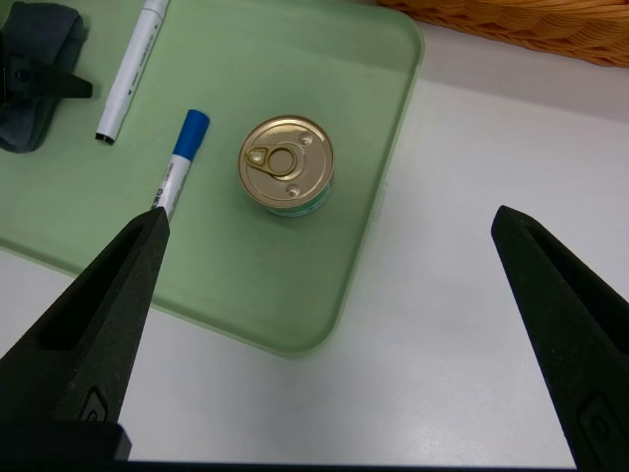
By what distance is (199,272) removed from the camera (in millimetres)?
315

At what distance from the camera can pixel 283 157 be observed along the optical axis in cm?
28.8

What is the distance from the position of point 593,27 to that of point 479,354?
0.700ft

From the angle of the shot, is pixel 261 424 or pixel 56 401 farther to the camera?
pixel 261 424

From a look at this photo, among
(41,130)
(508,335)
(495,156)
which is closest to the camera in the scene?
(508,335)

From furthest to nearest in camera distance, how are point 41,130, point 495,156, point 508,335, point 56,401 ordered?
1. point 41,130
2. point 495,156
3. point 508,335
4. point 56,401

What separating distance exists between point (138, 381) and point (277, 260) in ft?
0.447

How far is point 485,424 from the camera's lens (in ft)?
0.911

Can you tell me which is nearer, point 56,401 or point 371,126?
point 56,401

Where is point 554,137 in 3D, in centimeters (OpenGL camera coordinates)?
(16.9, 6.9, -30.7)

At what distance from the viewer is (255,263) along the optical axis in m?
0.312

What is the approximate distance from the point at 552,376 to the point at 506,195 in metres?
0.235

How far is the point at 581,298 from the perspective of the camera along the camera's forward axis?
91 mm

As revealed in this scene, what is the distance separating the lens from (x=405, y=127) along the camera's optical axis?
0.320 m

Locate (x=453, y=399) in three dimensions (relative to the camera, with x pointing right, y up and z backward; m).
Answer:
(0.090, -0.107, -0.282)

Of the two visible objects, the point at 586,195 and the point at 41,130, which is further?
the point at 41,130

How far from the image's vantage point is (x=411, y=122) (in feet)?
1.052

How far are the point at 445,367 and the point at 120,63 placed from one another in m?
0.353

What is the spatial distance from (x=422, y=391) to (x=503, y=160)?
6.69 inches

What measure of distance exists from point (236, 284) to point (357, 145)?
0.137 meters

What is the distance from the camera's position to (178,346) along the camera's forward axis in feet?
1.008

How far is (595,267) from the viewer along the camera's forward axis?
0.289 meters

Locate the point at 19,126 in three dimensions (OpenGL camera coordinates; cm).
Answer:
(-23.2, 8.6, -32.0)
